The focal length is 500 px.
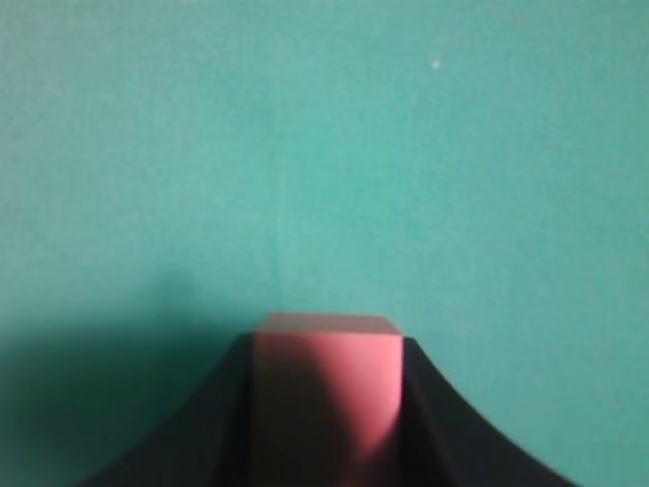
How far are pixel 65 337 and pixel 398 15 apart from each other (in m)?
0.124

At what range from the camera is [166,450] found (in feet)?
0.238

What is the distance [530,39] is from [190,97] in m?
0.094

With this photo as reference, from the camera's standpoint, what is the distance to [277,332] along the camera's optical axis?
97 millimetres

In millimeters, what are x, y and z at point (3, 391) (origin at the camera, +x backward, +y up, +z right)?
(-132, -44, -85)

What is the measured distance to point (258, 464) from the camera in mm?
94

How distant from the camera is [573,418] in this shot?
13.1 centimetres

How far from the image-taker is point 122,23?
0.137 m

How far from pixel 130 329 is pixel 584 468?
12.4 centimetres

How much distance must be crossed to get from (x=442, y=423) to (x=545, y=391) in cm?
6.5

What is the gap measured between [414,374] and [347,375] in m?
0.013

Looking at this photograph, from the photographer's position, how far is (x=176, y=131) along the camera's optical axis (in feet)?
0.440

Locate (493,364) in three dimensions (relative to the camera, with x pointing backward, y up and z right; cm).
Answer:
(-13.2, -3.7, 4.4)

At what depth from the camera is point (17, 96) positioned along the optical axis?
0.135m

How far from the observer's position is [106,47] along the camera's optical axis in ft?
0.447

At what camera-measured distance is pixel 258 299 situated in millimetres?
131

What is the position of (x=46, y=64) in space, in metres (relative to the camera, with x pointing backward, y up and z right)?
(-0.136, 0.044, -0.076)

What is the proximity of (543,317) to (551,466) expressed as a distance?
0.039 m
